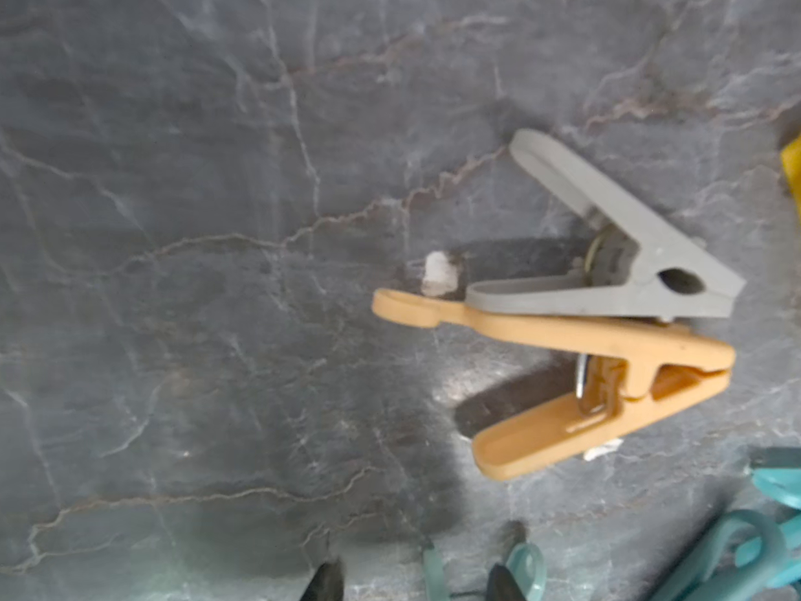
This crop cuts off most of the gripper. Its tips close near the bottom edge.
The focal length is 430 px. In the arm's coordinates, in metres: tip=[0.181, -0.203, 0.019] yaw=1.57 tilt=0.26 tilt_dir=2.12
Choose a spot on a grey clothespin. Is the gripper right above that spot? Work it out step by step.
Grey clothespin: at (673, 282)
Where the gripper would land: (401, 551)
Offset right in the picture ≈ 0.055 m
Offset up in the picture ≈ 0.059 m
Picture right, in the arm's axes = (cos(yaw), sin(yaw)) = (cos(1.57), sin(1.57)) = (0.001, 1.000)
Picture up, in the arm's axes = (-sin(yaw), cos(yaw)) = (-1.000, 0.001)
Move = offset right · picture right + offset up · picture up = 0.055 · (0.001, 1.000) + 0.059 · (-1.000, 0.001) = (-0.059, 0.055) m
New position = tip + move = (0.181, -0.203) + (-0.059, 0.055) = (0.122, -0.148) m
Length of the move = √((-0.059)² + 0.055²) = 0.081 m
Lined up (within 0.02 m)? 0.081 ≥ 0.02, so no
